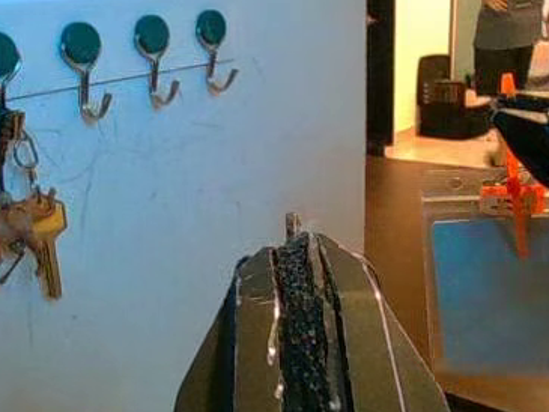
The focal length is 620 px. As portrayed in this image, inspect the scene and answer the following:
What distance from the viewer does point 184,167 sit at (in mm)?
340

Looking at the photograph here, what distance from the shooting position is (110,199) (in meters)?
0.297

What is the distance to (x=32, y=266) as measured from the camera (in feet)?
0.857

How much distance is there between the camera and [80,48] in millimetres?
268

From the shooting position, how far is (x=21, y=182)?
250 mm

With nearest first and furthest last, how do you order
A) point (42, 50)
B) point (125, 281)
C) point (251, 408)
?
point (251, 408) → point (42, 50) → point (125, 281)

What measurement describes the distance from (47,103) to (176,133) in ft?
0.281

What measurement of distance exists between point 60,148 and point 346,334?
0.218m

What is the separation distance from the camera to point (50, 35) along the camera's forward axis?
25.6 cm

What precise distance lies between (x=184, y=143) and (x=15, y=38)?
0.116m

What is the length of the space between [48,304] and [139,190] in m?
0.074

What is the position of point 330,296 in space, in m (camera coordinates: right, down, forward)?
(0.008, 0.013, 0.089)

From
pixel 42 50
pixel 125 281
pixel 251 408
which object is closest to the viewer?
pixel 251 408

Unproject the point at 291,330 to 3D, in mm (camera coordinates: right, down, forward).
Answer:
(2, 17, 83)

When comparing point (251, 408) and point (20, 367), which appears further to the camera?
point (20, 367)

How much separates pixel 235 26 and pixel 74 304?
184 millimetres

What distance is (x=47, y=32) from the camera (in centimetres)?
25.4

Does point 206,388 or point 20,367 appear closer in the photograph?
point 206,388

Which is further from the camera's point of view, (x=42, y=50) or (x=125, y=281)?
(x=125, y=281)

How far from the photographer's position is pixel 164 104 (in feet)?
1.051

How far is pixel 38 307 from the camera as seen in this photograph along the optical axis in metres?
0.268

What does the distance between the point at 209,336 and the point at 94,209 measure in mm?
218

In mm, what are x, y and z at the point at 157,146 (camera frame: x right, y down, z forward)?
(-63, -32, 320)
